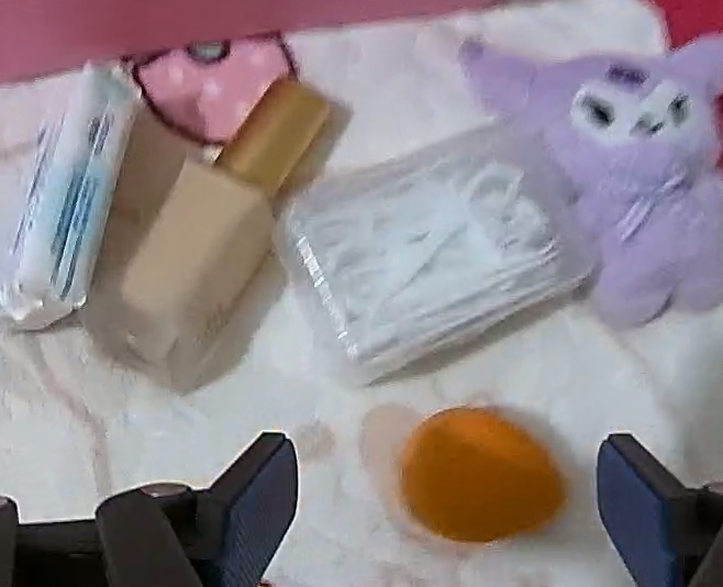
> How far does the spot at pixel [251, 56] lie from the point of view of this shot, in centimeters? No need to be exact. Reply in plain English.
The spot at pixel [251, 56] has a depth from the camera of 31 centimeters.
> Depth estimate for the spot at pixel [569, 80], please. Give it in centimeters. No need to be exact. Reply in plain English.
The camera is separated from the spot at pixel [569, 80] by 29 centimeters.
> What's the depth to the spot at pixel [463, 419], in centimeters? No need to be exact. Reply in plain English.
The distance between the lens and the spot at pixel [463, 419] is 26 centimeters.
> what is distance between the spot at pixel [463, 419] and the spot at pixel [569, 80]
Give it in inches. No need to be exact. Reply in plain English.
The distance from the spot at pixel [463, 419] to the spot at pixel [569, 80] is 5 inches.
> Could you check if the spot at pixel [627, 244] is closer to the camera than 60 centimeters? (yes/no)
Yes.
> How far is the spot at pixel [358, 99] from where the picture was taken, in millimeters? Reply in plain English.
The z-distance from the camera to the spot at pixel [358, 99] is 307 millimeters.
